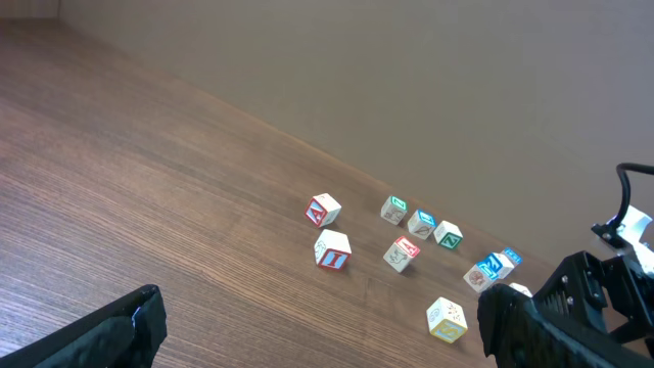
Splitting the image with a vertical line between the cream cube seen at <446, 318> and the red-numbered cube seen at <323, 209>, is the red-numbered cube seen at <323, 209> in the left or right part?
left
Which side of centre would the cream cube seen at <446, 318> appear on in a copy of this photo wrongly mirrored left-to-right once, right or left?
left
